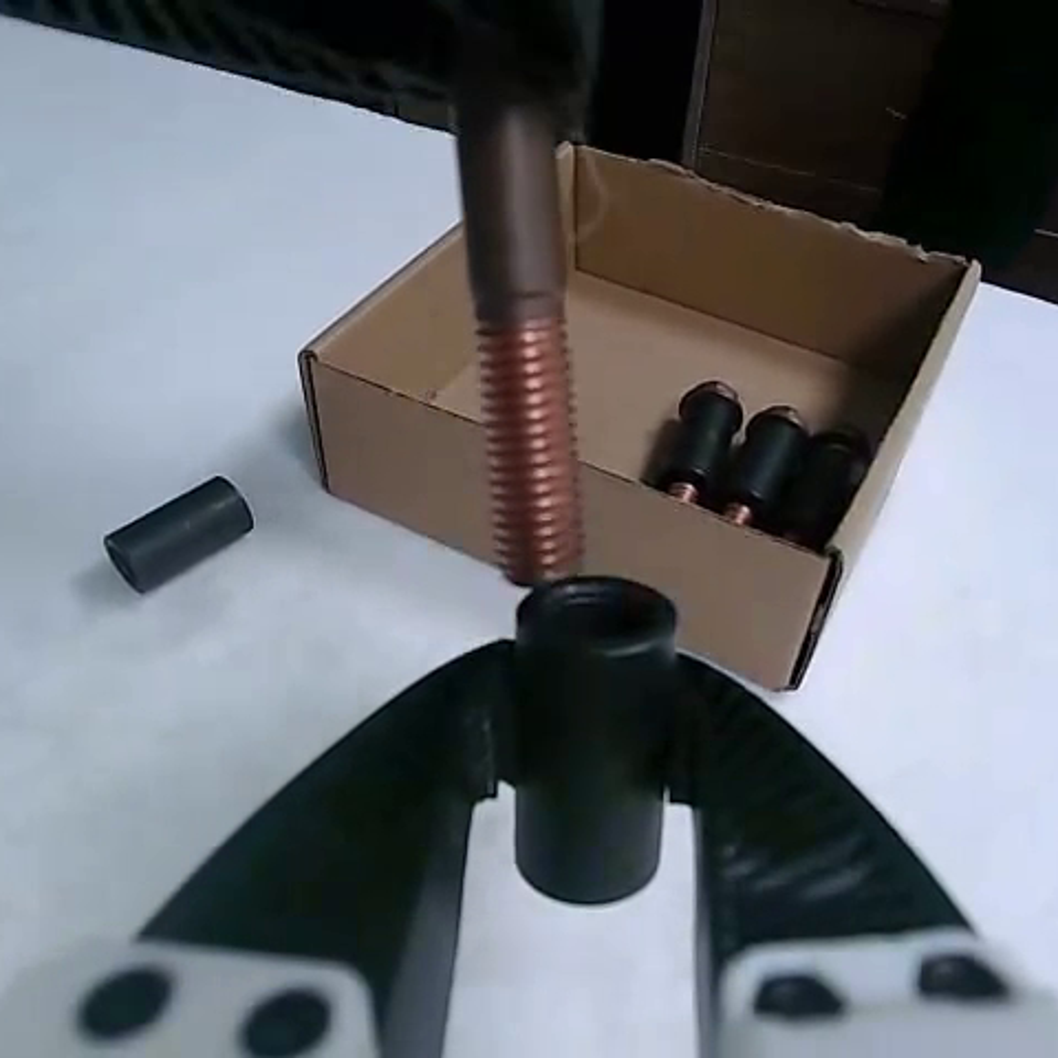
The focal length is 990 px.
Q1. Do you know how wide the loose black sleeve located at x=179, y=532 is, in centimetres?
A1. 1.8 centimetres

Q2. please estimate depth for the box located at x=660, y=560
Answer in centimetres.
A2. 25.5 centimetres

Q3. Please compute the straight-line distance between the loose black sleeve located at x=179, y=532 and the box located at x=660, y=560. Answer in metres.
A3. 0.129 metres

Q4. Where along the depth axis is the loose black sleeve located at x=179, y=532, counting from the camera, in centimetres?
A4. 26.7 centimetres

